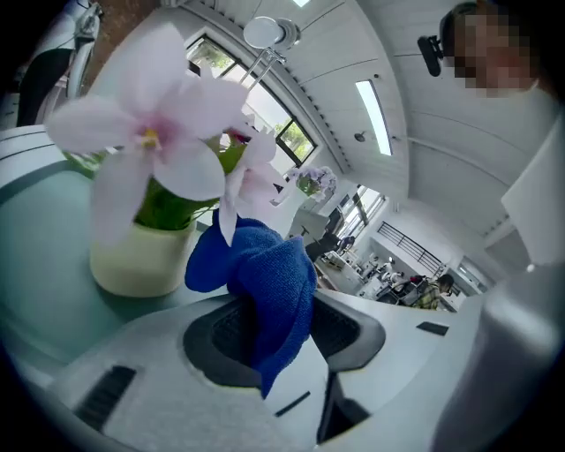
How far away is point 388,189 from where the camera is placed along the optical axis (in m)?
2.640

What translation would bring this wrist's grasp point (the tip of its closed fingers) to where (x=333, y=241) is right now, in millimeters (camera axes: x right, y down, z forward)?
(1148, 342, 2790)

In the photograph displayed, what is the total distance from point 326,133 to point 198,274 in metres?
3.591

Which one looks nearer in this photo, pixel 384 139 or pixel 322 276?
pixel 384 139

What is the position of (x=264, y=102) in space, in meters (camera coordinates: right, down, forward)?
(-0.372, -2.522, 2.186)

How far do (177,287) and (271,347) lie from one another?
0.126 meters

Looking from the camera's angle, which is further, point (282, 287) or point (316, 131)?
point (316, 131)

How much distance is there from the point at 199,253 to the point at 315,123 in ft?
11.146

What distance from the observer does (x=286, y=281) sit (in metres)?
0.087

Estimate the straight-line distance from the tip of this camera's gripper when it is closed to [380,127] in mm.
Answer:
2236

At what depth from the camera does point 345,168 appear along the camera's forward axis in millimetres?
3543

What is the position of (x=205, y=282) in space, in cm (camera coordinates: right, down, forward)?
(-6.6, 5.0, 9.9)

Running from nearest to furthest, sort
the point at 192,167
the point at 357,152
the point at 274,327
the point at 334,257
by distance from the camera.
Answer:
the point at 192,167 → the point at 274,327 → the point at 357,152 → the point at 334,257

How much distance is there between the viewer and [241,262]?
0.097 m

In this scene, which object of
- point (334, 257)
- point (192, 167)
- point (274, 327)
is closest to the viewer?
point (192, 167)

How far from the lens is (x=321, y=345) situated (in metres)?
0.079

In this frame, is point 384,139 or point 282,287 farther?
point 384,139

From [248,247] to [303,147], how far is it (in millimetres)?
3595

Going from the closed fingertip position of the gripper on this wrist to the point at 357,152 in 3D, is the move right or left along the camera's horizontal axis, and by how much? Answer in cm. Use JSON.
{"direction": "right", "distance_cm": 177.9}

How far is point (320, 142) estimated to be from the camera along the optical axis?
114.51 inches

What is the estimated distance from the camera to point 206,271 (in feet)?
0.327

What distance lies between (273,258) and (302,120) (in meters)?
3.441

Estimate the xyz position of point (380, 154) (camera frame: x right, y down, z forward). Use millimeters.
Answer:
(1988, -1430, 2171)

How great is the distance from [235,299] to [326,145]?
3.714 m

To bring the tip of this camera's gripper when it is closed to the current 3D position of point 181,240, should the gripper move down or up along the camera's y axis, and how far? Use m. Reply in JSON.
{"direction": "up", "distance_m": 0.038}

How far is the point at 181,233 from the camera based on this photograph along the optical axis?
103 millimetres

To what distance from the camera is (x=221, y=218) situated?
100 mm
